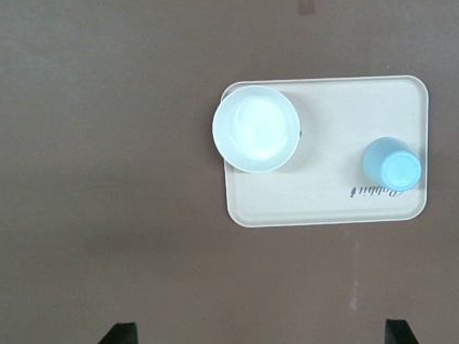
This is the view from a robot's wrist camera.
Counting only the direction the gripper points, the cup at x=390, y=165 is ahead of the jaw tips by 39.0 centimeters.
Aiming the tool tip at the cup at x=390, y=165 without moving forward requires 14.2 centimeters right and 3.5 centimeters up.
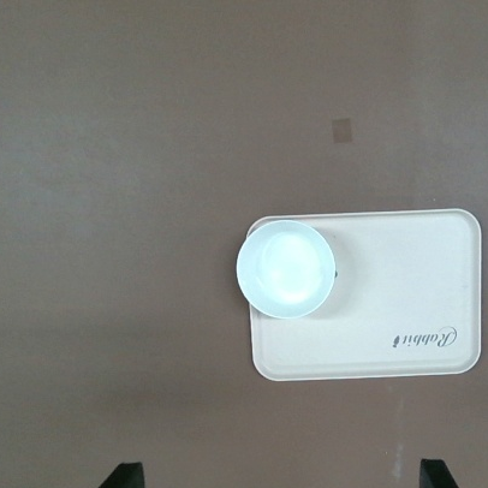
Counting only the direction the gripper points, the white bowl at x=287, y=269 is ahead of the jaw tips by 43.8 centimeters.
